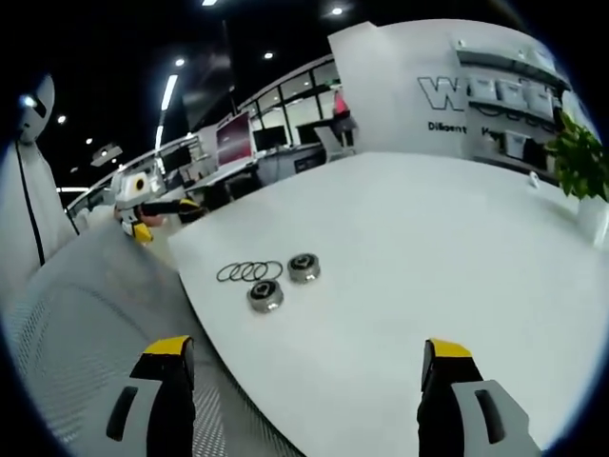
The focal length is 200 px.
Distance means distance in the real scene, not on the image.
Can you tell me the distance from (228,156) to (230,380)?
964 millimetres

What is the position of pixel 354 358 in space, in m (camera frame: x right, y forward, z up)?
(0.041, 0.149, -0.100)

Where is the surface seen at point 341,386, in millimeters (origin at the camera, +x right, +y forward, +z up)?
(27, 129, -115)

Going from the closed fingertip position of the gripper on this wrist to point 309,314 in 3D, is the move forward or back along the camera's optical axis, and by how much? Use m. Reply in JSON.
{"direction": "forward", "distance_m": 0.079}

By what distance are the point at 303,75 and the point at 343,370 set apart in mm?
4082

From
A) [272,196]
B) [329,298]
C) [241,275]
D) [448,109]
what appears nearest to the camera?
[329,298]

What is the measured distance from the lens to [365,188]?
0.521 metres

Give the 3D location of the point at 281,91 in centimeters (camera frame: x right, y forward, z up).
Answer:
(-52.9, 325.0, 307.3)

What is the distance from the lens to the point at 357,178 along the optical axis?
0.631m

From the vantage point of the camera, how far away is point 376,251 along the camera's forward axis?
274 mm

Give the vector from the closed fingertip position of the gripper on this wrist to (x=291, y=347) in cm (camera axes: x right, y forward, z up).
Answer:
(-1.9, 4.6, -3.9)

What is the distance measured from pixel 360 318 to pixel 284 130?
10.112 ft

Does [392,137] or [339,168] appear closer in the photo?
[339,168]

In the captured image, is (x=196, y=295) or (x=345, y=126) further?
(x=345, y=126)

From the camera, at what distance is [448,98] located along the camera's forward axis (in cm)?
143.7

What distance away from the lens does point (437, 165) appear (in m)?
0.673

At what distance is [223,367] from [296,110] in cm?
415.8

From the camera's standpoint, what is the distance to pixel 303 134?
337.7cm

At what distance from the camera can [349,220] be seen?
374mm

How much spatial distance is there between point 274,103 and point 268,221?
428.2cm

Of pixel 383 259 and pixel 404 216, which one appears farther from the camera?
pixel 404 216

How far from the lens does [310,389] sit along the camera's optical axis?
0.431 feet

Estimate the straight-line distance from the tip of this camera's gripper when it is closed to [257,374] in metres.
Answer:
0.080

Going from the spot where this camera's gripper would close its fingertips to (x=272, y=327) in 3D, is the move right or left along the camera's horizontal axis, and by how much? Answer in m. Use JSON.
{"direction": "left", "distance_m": 0.040}

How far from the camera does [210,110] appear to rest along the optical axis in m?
0.658

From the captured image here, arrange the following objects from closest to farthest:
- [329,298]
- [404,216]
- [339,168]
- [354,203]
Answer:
[329,298] < [404,216] < [354,203] < [339,168]

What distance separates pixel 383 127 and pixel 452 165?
168.6 centimetres
